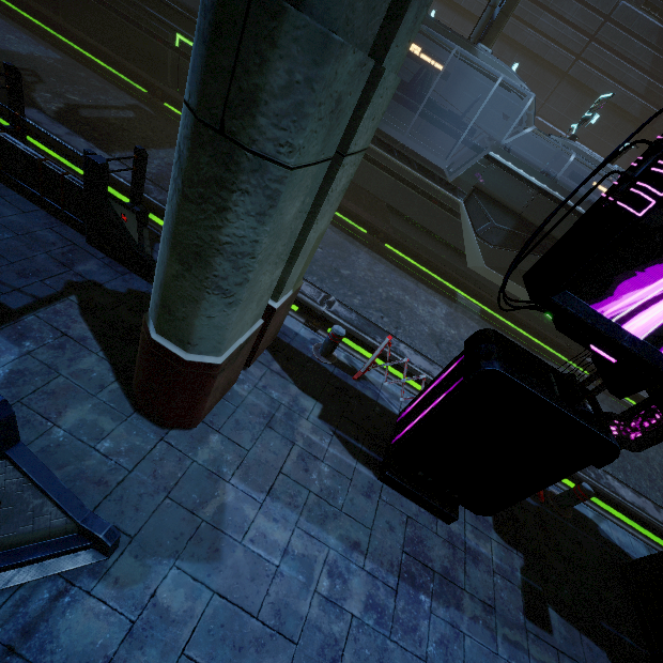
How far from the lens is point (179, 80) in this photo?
11685 mm

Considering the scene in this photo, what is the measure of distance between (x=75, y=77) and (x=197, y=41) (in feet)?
47.8

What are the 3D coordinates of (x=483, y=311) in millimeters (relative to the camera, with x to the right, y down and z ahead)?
(5739, -745, 12914)

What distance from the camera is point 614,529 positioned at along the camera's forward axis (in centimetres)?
583

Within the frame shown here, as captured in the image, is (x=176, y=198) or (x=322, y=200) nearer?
(x=176, y=198)

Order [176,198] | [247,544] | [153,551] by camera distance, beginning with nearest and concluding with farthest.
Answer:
[176,198], [153,551], [247,544]

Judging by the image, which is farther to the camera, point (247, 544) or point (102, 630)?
point (247, 544)

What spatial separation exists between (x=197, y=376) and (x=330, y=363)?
275 centimetres

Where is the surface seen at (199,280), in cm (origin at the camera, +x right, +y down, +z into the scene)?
(-96, -37, 248)

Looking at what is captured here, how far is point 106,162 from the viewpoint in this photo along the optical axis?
14.5ft

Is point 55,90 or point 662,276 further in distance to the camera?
point 55,90

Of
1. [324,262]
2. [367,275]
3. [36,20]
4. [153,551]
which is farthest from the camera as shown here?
[36,20]

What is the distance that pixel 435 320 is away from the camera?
36.0ft

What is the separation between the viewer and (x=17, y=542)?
7.82 ft

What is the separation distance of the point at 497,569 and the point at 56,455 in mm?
5071

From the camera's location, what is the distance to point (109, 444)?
3.32 metres

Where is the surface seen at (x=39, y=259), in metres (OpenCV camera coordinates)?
(-3.82, -0.94, 4.47)

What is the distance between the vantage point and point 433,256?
40.1 feet

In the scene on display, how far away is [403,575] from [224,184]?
4.14 metres

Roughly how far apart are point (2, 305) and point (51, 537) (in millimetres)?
2754

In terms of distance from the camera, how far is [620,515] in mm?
7647

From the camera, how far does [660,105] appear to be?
67.0 feet

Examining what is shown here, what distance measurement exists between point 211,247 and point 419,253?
11363 millimetres
